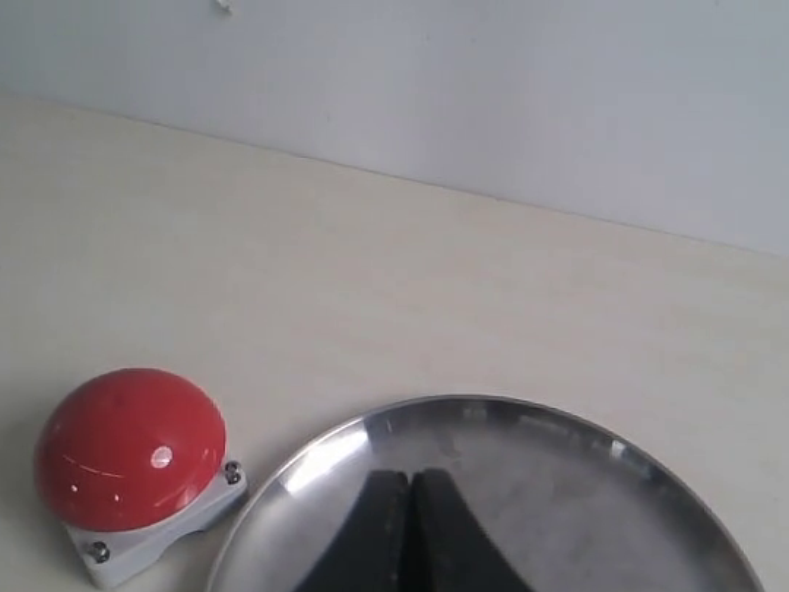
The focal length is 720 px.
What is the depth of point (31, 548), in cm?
38.3
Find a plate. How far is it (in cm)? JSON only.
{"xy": [598, 585], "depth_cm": 36.6}
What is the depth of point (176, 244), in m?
0.584
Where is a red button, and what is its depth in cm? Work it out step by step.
Pixel: (129, 446)
Endpoints: (86, 383), (182, 537)
Apparent span = sqrt((182 - 86)^2 + (537 - 383)^2) = 181 px
Physical span ≈ 9.4 cm
Distance = focal length * physical span / apparent span = 720 * 9.4 / 181 = 37.4 cm
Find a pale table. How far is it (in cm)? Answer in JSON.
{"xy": [379, 279], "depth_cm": 56.0}
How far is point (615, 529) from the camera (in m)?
0.386
